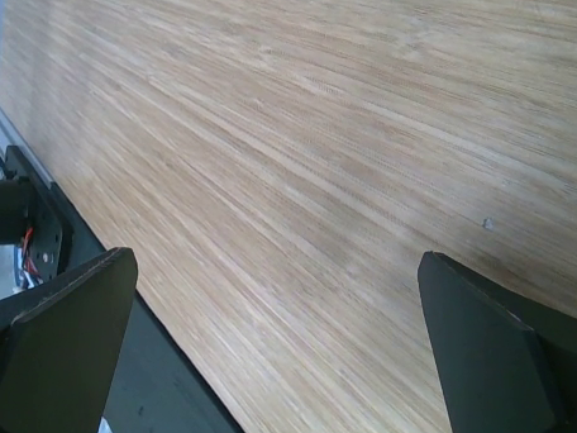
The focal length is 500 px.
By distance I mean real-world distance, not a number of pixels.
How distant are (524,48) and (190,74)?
0.182 meters

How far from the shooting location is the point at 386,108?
0.569ft

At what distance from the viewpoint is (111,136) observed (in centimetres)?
34.9

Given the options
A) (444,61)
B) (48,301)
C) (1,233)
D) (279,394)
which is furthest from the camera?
(1,233)

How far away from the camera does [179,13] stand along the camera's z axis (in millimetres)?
277

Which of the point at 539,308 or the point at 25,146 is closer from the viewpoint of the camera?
the point at 539,308

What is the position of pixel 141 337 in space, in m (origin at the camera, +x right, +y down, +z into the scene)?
(-0.094, 0.077, 0.316)

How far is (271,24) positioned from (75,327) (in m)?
0.160

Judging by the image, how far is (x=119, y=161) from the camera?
0.341m

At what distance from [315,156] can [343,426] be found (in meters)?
0.106

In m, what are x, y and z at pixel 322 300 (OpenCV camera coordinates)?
(0.013, 0.034, 0.200)

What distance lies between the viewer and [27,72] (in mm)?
509

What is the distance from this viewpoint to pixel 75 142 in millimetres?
404

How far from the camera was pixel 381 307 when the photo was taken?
0.178m

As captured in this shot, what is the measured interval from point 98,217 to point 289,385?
22.5 cm

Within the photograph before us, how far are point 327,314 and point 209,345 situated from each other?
0.091 m

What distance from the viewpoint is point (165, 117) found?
11.50 inches

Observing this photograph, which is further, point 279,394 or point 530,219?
point 279,394

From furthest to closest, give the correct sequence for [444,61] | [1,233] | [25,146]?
[25,146] > [1,233] > [444,61]

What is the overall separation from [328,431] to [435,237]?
9.3cm

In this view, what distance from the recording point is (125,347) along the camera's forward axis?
1.086 feet

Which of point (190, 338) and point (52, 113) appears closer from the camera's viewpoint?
point (190, 338)

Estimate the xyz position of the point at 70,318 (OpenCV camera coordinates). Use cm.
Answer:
(-4.7, 2.2, 10.6)
